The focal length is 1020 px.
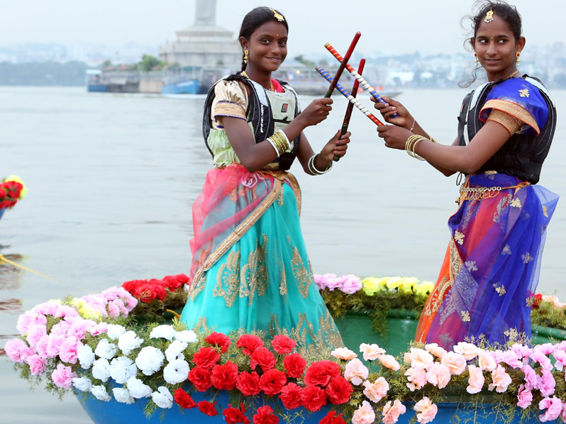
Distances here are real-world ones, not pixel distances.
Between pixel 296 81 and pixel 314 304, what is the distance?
73.0 m

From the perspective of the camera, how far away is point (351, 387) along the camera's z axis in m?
3.48

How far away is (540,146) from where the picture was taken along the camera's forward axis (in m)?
3.85

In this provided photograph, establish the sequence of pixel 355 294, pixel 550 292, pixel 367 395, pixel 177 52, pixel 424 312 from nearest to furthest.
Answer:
pixel 367 395 < pixel 424 312 < pixel 355 294 < pixel 550 292 < pixel 177 52

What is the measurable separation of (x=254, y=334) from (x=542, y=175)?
15.1 metres

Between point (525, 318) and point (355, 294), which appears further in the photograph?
point (355, 294)

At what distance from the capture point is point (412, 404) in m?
3.57

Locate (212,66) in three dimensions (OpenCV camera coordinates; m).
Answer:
(-5.01, -10.36, 72.41)

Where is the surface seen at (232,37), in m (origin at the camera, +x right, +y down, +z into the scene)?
(-3.71, -12.77, 74.71)

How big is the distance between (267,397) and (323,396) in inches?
8.1

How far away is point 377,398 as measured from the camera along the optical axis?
3.49m

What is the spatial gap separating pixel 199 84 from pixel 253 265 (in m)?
66.9

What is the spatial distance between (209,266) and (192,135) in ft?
84.3

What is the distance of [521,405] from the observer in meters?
3.59

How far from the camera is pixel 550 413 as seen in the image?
11.9 feet

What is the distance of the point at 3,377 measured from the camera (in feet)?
17.2

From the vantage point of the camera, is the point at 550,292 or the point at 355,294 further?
the point at 550,292

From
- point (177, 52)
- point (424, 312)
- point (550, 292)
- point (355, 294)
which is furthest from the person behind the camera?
point (177, 52)

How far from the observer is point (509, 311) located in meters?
3.95

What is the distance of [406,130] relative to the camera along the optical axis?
3.97 meters

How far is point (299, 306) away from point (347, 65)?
3.29 feet

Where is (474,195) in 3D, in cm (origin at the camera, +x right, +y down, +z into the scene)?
(73, -6, 394)

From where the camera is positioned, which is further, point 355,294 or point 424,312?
point 355,294
